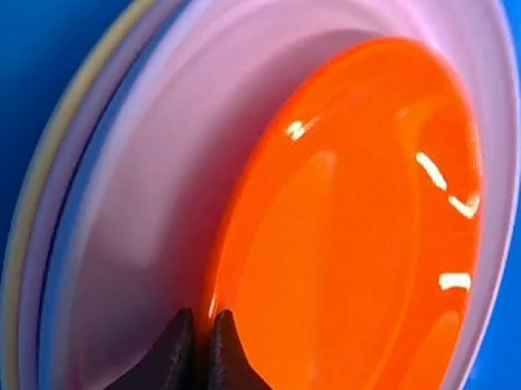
Would the NumPy slice img[:, :img.shape[1] // 2] include the part of the lavender plate at pixel (179, 182)?
(A) no
(B) yes
B
Which half, bottom or top, does the orange plate at pixel (366, 244) occupy after the frame is given a three-quarter turn clockwise?
(A) bottom
(B) top
B
